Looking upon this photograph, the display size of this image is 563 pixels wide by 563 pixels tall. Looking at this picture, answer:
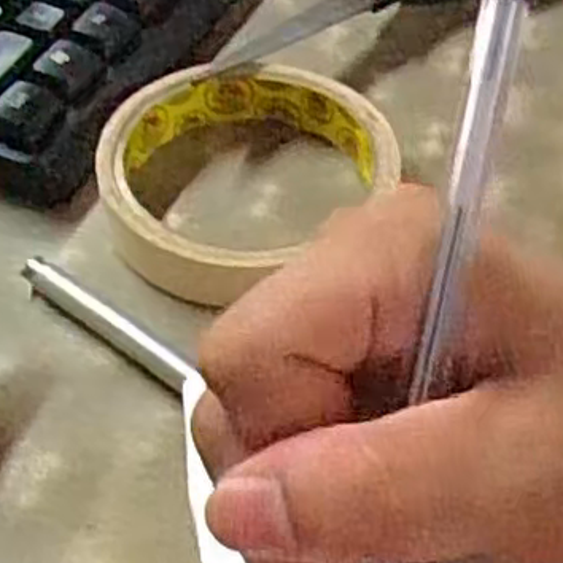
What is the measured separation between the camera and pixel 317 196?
1.043 ft

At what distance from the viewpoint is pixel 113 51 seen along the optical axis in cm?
33.0

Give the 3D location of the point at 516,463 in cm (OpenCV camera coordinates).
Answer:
(3.6, 2.8, 15.8)

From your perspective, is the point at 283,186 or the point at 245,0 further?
the point at 245,0

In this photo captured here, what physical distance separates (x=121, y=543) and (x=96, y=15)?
7.15 inches

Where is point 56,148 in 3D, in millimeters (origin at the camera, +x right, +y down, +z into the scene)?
(-70, -41, 305)

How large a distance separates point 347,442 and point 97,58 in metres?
0.208

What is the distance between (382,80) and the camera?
357mm

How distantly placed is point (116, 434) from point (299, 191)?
10.4cm

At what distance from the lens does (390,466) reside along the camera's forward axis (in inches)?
6.04

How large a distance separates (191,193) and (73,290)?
0.057m

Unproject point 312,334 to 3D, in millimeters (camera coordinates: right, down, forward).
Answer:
(5, 9, 165)

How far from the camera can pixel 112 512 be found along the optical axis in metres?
0.243

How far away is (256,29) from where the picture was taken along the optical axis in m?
0.363

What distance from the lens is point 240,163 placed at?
0.326m

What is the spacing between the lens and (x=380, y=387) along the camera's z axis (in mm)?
171

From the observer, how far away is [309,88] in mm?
324

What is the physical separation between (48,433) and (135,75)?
131 mm

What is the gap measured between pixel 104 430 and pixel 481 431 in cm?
12.4
